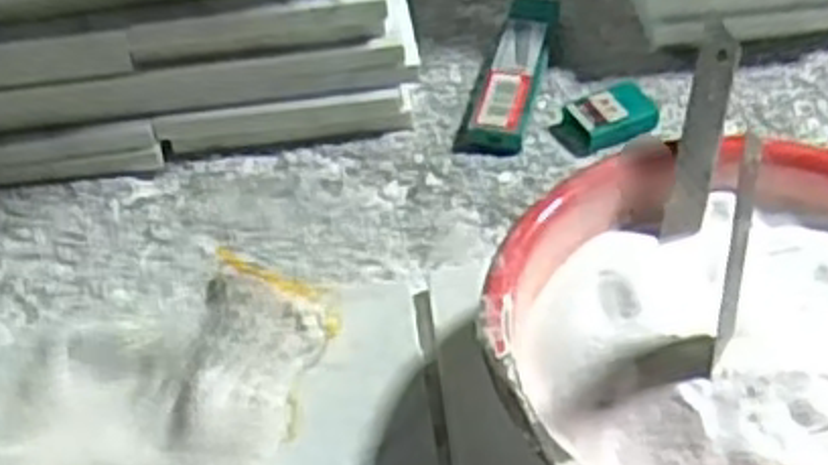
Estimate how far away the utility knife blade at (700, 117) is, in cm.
41.2
